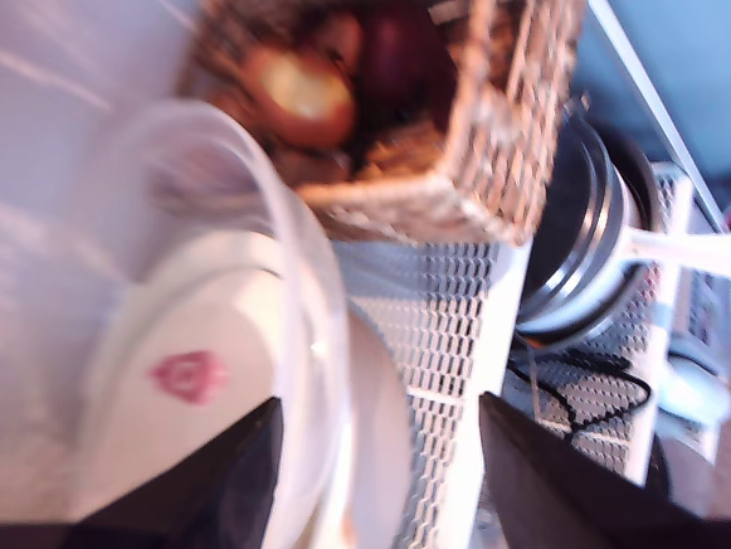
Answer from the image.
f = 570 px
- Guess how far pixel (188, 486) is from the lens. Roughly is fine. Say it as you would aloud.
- Nine centimetres.
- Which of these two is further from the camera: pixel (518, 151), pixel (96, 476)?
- Pixel (96, 476).
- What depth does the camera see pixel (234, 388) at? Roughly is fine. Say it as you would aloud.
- Twenty-nine centimetres.
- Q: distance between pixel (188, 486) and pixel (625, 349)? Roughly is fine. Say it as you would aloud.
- Fifty-eight centimetres.
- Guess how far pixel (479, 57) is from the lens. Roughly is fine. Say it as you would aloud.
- Twenty-four centimetres.
